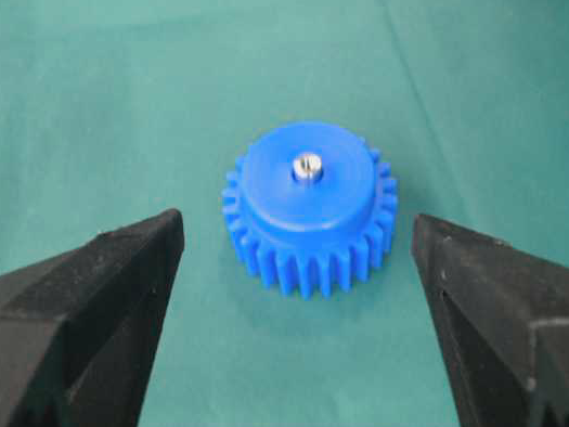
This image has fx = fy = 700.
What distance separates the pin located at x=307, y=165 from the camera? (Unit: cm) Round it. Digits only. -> 30
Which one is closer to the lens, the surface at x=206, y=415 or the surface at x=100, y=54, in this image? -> surface at x=206, y=415
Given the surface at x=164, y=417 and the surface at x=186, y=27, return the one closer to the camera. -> surface at x=164, y=417
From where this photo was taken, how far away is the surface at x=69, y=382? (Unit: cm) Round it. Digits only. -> 10
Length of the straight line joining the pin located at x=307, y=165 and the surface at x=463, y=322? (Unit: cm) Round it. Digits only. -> 18
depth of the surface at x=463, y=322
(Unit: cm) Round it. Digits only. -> 13
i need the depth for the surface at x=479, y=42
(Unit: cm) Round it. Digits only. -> 40
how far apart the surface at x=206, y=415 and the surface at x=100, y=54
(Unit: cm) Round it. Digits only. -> 23
